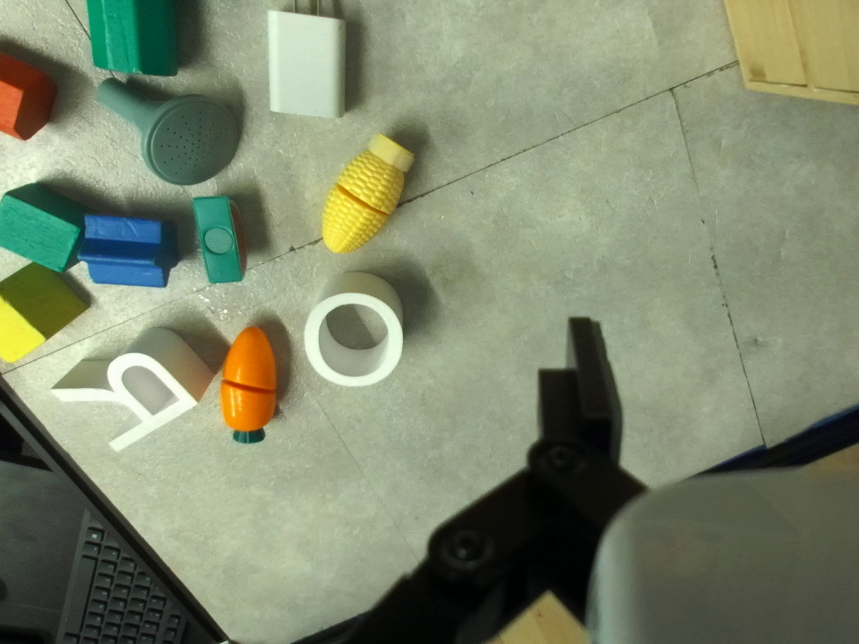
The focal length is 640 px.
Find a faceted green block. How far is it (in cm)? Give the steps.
Position in the image: (36, 226)
Edges: (27, 257), (55, 192)
Size in the image = √((55 − 27)² + (257 − 192)²) = 71 px
Real size ≈ 4.1 cm
Distance = focal length × real size ÷ size in the image = 640 × 4.1 ÷ 71 = 37.0 cm
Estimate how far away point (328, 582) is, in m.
0.53
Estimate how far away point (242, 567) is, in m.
0.51
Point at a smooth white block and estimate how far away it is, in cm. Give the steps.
Position in the image: (155, 378)
Edges: (117, 357), (159, 426)
Size in the image = √((159 − 117)² + (426 − 357)²) = 81 px
Real size ≈ 5.1 cm
Distance = focal length × real size ÷ size in the image = 640 × 5.1 ÷ 81 = 40.3 cm
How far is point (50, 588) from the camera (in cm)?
70.0
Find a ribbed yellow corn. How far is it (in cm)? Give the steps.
Position in the image: (362, 197)
Edges: (329, 248), (398, 145)
Size in the image = √((398 − 329)² + (248 − 145)²) = 124 px
Real size ≈ 7.5 cm
Distance = focal length × real size ÷ size in the image = 640 × 7.5 ÷ 124 = 38.7 cm
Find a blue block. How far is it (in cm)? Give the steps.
Position in the image: (128, 251)
Edges: (126, 284), (130, 217)
Size in the image = √((130 − 126)² + (284 − 217)²) = 67 px
Real size ≈ 3.9 cm
Distance = focal length × real size ÷ size in the image = 640 × 3.9 ÷ 67 = 37.3 cm
